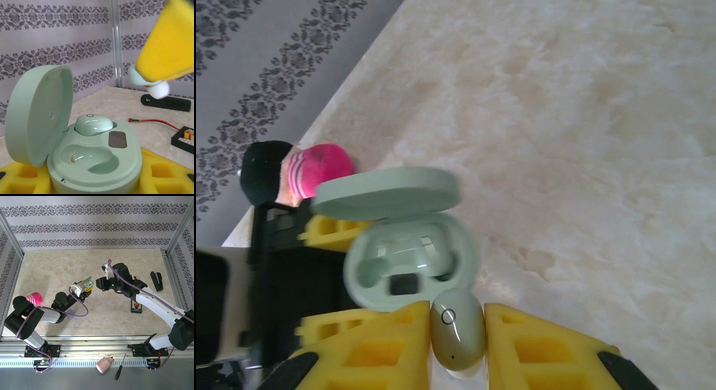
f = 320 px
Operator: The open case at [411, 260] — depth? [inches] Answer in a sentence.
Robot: Relative to the camera, the open case at [411, 260] sits at a depth of 5.1 in.
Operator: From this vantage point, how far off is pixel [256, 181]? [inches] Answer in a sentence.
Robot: Relative to the camera, pixel [256, 181] sits at a depth of 18.4 in.
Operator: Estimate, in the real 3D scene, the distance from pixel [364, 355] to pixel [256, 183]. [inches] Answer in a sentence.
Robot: The Euclidean distance from pixel [364, 355] to pixel [256, 183] measures 19.2 in.
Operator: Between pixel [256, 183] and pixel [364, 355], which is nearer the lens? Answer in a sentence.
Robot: Between pixel [364, 355] and pixel [256, 183], the one more in the foreground is pixel [364, 355].
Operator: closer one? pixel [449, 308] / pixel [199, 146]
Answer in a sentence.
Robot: Between pixel [449, 308] and pixel [199, 146], the one more in the foreground is pixel [449, 308].
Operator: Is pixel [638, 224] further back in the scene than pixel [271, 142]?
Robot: Nope.
